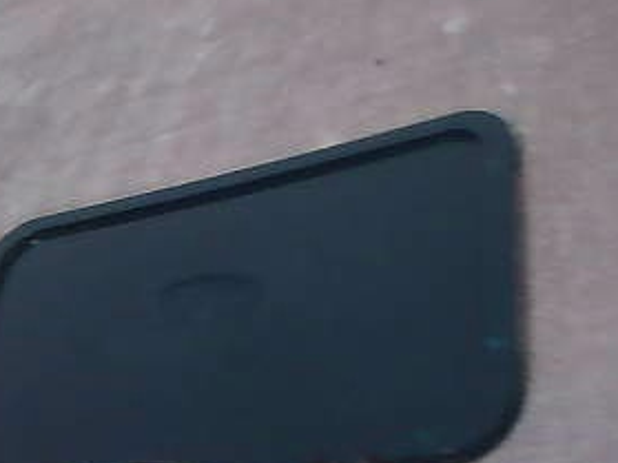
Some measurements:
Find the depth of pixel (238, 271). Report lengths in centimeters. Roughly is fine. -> Close to 42 centimeters.
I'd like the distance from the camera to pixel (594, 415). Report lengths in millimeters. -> Somewhere near 310 millimeters.
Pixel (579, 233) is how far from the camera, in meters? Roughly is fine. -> Roughly 0.36 meters.
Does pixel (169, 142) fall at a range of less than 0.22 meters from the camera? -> Nope
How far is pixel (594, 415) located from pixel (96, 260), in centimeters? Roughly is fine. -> About 25 centimeters, straight-line.
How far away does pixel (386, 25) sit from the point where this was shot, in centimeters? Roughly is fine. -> Roughly 51 centimeters.
